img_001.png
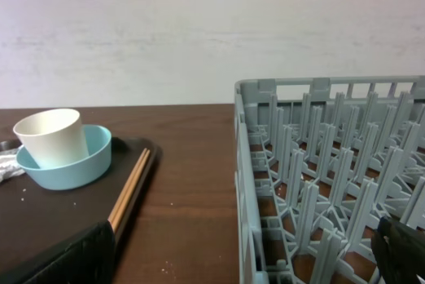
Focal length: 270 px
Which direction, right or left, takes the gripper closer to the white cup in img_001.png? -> left
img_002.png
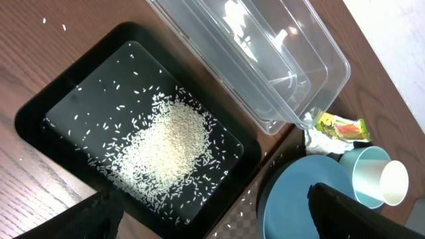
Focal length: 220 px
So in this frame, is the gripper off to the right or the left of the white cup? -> left
